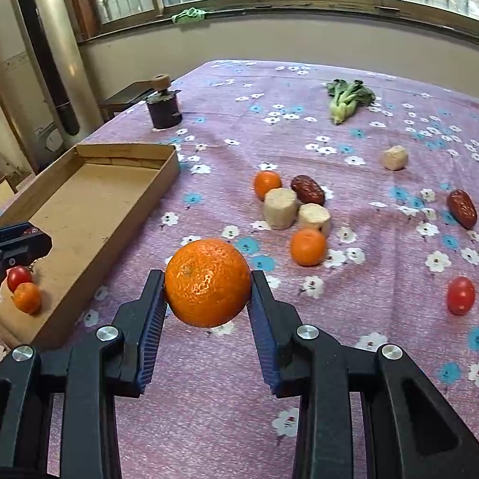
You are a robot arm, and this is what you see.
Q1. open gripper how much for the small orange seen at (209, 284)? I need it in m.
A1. roughly 0.032m

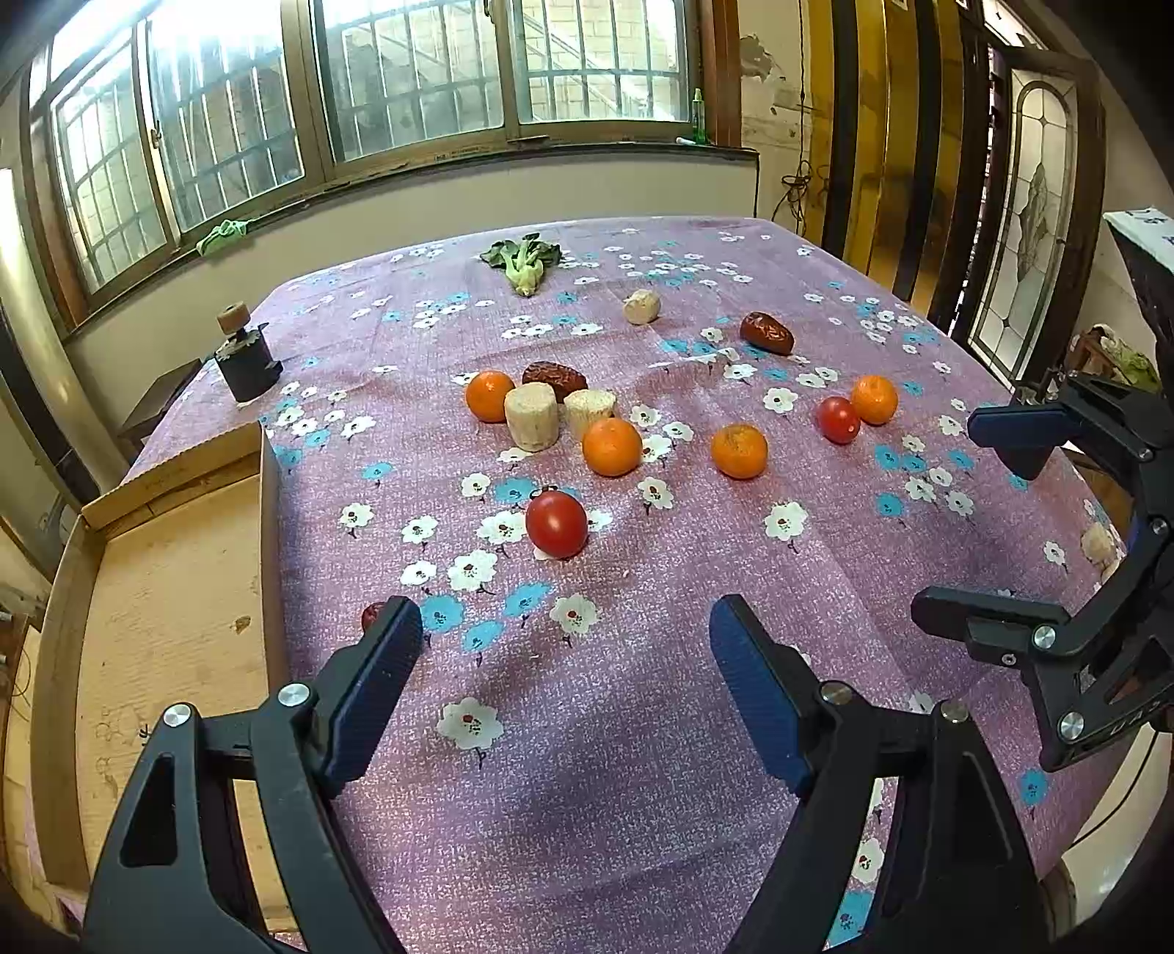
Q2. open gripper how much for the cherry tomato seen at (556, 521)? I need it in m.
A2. roughly 0.029m

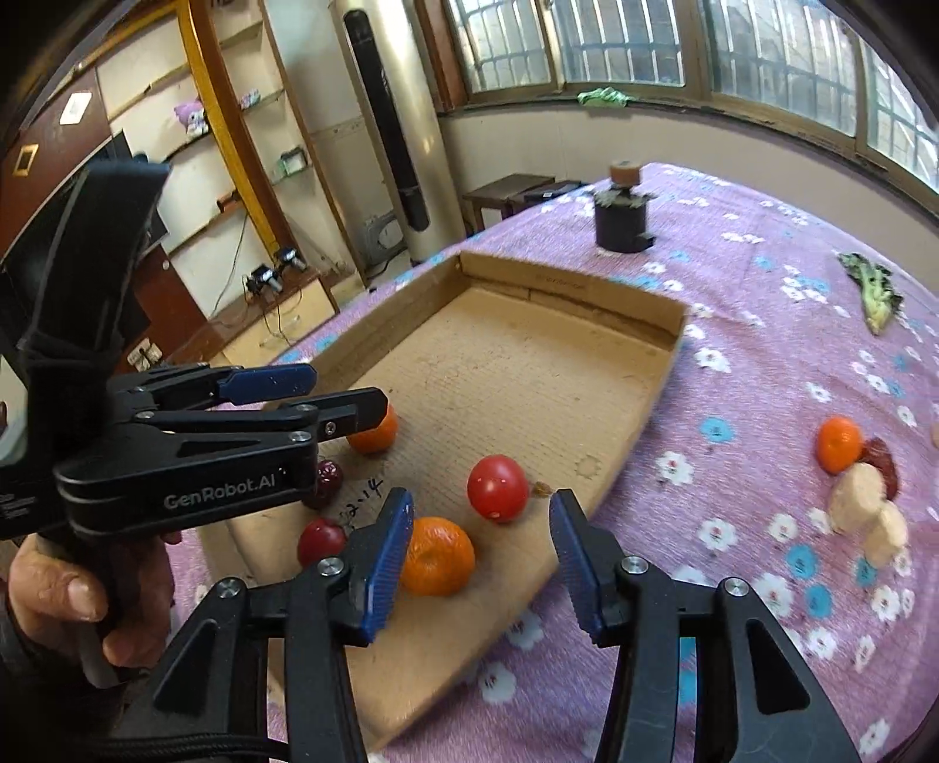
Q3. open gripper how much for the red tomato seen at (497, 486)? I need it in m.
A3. roughly 0.029m

